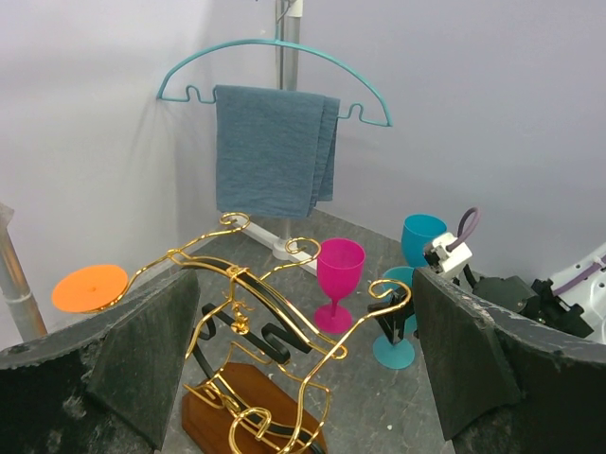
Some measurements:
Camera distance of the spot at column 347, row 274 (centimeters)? 60.9 centimeters
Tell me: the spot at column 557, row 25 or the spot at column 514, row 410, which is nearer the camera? The spot at column 514, row 410
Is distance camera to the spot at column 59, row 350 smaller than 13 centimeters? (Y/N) Y
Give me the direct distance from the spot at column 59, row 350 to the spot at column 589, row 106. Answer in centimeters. 83.5 centimeters
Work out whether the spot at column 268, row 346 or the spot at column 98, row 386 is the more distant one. The spot at column 268, row 346
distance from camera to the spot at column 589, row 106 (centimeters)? 65.2 centimeters
